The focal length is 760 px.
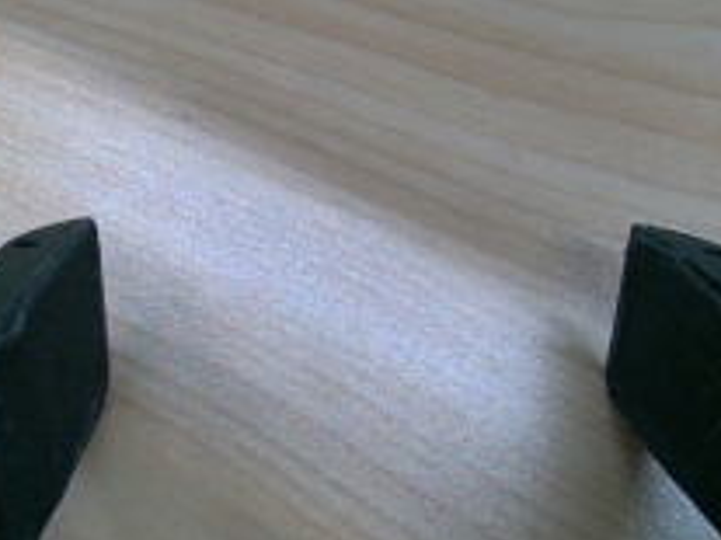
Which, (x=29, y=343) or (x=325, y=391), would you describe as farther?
(x=325, y=391)

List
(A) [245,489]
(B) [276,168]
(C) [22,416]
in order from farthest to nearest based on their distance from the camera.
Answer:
(B) [276,168] → (A) [245,489] → (C) [22,416]

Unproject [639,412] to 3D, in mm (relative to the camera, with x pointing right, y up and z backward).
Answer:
(34, -18, -97)

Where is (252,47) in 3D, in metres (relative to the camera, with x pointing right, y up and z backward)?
(-0.019, 0.039, -0.131)

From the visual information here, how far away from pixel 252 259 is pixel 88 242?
0.099ft

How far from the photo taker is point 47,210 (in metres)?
0.114

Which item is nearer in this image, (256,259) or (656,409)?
(656,409)

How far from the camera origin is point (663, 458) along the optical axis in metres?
0.083

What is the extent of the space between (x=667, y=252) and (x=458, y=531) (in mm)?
43

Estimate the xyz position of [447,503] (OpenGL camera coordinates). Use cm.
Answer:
(1.1, -3.0, -9.9)

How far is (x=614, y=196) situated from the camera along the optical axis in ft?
0.402

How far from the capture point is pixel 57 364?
77mm

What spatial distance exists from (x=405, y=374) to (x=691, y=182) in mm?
58

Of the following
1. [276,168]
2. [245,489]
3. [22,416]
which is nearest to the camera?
[22,416]

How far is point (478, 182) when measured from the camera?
122 millimetres

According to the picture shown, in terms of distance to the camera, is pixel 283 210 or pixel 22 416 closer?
pixel 22 416

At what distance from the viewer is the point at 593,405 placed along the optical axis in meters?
0.107

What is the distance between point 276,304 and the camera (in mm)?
110

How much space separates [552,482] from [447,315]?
0.026 m

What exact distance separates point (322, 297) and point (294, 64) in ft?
0.146

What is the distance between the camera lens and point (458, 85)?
0.428ft

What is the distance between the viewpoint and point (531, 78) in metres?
0.132
